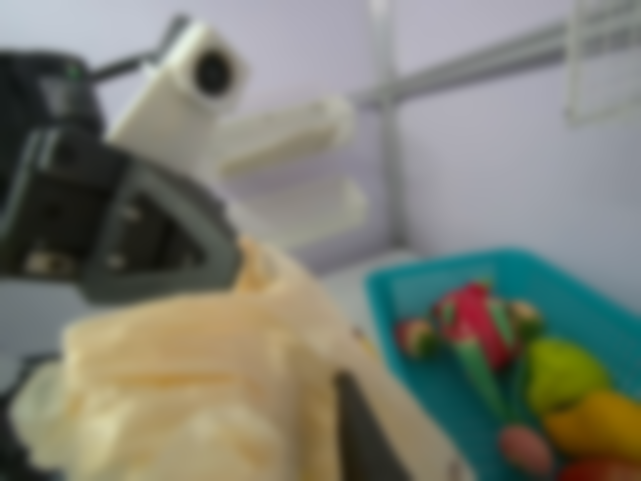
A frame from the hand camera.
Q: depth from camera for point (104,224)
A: around 118 millimeters
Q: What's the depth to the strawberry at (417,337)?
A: around 415 millimeters
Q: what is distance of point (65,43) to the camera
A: around 449 millimeters
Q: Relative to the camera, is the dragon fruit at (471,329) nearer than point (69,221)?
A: no
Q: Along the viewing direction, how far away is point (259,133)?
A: around 590 millimeters
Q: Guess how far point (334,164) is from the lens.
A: around 678 millimeters
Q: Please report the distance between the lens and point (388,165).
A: around 734 millimeters
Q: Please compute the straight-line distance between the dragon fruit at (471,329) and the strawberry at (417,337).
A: around 74 millimeters
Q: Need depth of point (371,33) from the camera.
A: around 629 millimeters
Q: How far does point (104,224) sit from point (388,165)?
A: around 701 millimeters
